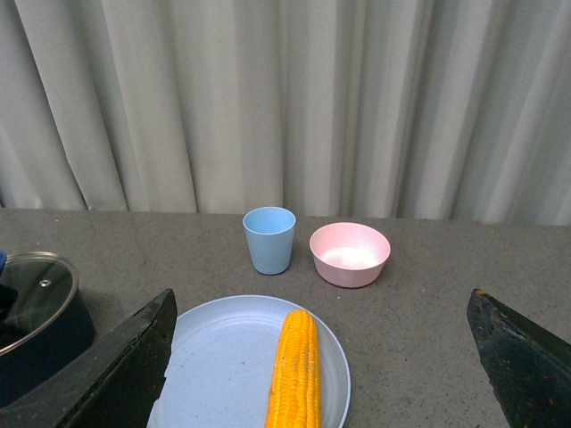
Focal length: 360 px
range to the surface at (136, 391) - 3 inches.
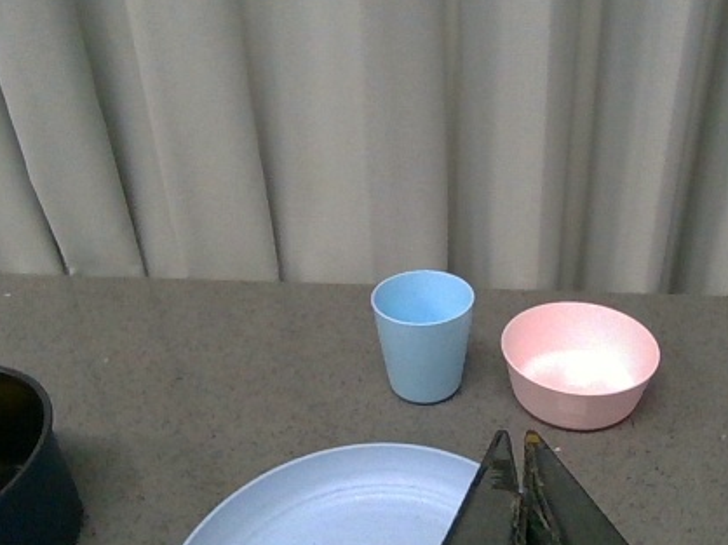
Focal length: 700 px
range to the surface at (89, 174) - 28 inches.
